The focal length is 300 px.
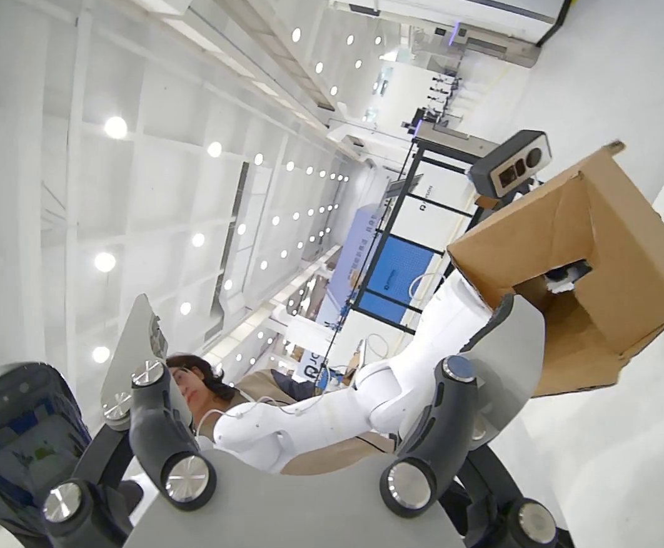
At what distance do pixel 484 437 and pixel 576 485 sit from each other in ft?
1.777

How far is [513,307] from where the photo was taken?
0.342 feet

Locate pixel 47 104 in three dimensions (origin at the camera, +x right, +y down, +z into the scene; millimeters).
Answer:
(-2433, -1453, 2274)

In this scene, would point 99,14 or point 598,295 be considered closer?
point 598,295

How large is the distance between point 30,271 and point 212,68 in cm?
314.2

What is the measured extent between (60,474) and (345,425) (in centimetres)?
40.9

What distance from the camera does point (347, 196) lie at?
677.7cm

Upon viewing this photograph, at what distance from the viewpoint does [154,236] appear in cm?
369.1

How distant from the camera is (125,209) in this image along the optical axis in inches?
128.47

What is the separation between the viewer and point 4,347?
8.001 feet

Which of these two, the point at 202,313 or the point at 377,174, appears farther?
the point at 377,174

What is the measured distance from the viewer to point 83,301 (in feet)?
10.245

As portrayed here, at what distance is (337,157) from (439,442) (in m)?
7.228

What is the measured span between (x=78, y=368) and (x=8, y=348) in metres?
0.911

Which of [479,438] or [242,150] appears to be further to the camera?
[242,150]

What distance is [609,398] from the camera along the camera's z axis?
44.6cm

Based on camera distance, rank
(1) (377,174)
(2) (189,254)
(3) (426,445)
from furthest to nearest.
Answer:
1. (1) (377,174)
2. (2) (189,254)
3. (3) (426,445)

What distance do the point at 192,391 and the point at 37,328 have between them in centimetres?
318.4

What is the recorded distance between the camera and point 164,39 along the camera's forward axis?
302.1 cm

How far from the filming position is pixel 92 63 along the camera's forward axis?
98.58 inches

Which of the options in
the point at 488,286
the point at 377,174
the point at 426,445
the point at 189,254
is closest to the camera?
the point at 426,445

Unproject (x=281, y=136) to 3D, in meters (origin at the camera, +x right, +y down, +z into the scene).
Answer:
(-0.961, -2.467, 5.363)

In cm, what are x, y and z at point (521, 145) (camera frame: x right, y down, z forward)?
(17.7, -12.1, 28.7)
